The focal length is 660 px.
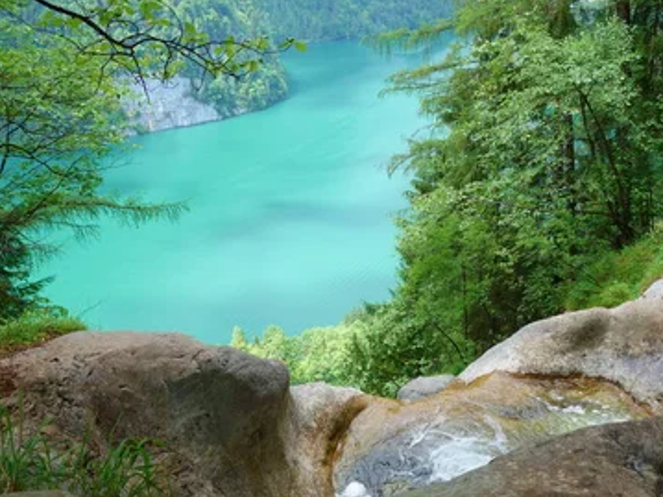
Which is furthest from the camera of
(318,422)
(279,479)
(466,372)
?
(466,372)

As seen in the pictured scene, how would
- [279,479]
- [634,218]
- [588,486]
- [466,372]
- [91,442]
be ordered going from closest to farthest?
[588,486] → [91,442] → [279,479] → [466,372] → [634,218]

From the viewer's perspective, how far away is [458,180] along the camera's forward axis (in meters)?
13.9

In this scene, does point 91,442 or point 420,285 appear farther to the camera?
point 420,285

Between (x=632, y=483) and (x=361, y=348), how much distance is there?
1139cm

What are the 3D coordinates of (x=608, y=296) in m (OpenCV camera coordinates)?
(4.08, 0.70, 10.12)

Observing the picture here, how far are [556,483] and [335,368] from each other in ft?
45.0

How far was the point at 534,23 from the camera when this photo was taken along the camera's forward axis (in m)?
12.0

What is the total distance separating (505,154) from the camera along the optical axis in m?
11.4

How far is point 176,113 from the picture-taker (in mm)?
58309

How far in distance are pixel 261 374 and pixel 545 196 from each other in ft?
23.8

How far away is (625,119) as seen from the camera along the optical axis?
1028 centimetres

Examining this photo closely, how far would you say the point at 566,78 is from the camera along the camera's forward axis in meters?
9.94

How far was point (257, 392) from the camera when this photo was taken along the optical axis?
560 cm

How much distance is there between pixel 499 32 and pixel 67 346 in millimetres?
11592

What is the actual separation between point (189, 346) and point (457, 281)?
326 inches

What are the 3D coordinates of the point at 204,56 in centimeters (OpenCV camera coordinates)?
(-59, -88, 298)

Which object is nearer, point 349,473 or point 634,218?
point 349,473

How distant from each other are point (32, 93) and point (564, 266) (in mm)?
8656

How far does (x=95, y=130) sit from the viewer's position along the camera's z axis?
891 cm

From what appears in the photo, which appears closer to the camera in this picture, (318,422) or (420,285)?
(318,422)

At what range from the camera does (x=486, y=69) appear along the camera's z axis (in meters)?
13.6

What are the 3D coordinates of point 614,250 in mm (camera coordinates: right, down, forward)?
(4835, 20, 11738)
